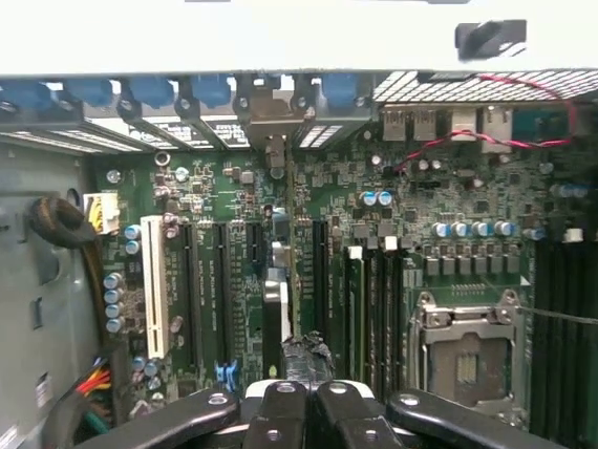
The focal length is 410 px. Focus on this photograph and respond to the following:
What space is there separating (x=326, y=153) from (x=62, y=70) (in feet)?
0.570

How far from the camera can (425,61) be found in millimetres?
107

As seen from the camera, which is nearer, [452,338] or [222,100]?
[222,100]

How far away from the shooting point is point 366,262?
256mm

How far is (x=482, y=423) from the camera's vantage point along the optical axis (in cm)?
9.2

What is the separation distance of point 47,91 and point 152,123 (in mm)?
35

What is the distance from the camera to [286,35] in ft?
0.339

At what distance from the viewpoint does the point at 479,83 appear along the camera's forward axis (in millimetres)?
183

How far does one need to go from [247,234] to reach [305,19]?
0.166 m

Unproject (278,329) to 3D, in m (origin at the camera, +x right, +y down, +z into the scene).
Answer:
(-0.010, 0.049, 0.190)

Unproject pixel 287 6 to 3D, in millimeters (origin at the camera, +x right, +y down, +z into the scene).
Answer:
(-3, -54, 103)

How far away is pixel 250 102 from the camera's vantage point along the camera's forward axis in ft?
0.473

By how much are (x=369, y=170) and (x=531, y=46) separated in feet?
0.499

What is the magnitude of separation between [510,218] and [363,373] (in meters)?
0.137

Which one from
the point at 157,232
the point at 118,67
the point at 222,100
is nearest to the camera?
the point at 118,67

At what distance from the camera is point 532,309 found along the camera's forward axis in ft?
0.887

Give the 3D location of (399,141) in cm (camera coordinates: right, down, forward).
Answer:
(6.1, -5.1, 25.5)

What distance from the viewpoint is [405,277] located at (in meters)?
0.266

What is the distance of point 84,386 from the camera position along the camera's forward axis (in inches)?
8.41

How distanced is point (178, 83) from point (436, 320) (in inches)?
8.31

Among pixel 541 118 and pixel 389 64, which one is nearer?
pixel 389 64

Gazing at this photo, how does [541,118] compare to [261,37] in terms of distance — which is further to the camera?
[541,118]

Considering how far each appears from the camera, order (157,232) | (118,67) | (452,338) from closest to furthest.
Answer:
(118,67), (157,232), (452,338)
